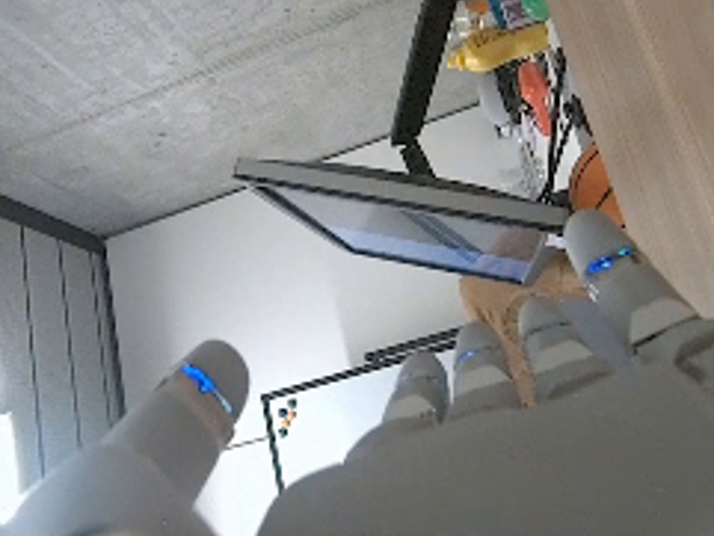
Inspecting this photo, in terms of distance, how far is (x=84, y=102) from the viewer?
5.803 ft

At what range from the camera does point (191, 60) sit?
1733mm

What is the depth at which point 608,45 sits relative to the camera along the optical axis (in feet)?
1.323

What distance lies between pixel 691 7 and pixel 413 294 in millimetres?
2060

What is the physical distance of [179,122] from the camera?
78.66 inches

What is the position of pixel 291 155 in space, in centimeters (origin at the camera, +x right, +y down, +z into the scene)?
(-25.1, -38.7, 241.8)

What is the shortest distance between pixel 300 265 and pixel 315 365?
1.136 ft

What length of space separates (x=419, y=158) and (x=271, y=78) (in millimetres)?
1040

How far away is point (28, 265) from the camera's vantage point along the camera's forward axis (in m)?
2.160

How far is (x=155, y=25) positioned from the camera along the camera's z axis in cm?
156.3

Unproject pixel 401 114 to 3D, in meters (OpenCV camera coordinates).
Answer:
(0.062, -0.211, 0.975)

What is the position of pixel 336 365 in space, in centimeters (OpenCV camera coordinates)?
(-8.3, 31.5, 233.1)

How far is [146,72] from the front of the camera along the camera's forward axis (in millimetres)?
1720

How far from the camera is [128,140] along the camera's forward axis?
2.018m

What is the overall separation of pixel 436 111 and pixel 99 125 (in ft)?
3.812

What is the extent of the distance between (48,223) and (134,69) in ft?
2.952

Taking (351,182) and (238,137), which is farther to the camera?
(238,137)

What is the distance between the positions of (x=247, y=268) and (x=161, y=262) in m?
0.369

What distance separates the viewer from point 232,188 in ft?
8.280
